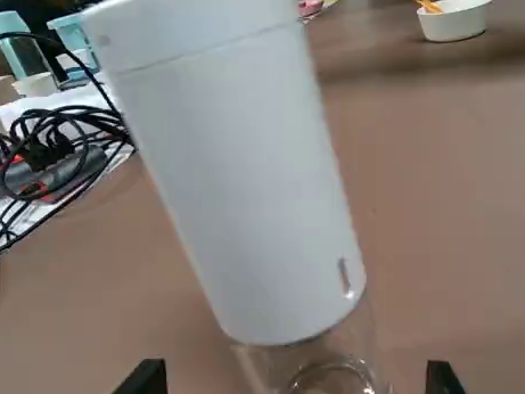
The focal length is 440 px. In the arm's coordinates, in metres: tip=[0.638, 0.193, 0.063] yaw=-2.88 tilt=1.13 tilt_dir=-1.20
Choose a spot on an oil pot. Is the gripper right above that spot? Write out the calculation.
Oil pot: at (265, 194)
Where the gripper would land: (299, 367)
Error right in the image ~ 0.007 m (as if seen from straight overhead; perspective puts the point's pixel left of the landing spot)
Error up in the image ~ 0.008 m
Image right, in the arm's axes = (cos(yaw), sin(yaw)) = (cos(-2.88), sin(-2.88)) = (-0.966, -0.259)
Image up, in the arm's axes = (-sin(yaw), cos(yaw)) = (0.259, -0.966)
Move = error right * image right + error up * image up = 0.007 * (-0.966, -0.259) + 0.008 * (0.259, -0.966) = (-0.005, -0.010) m
Goal = tip + move = (0.638, 0.193) + (-0.005, -0.010) = (0.633, 0.183) m
Distance to move = sqrt((-0.005)**2 + (-0.010)**2) = 0.011 m
Lined up (within 0.02 m)? 0.011 < 0.02, so yes
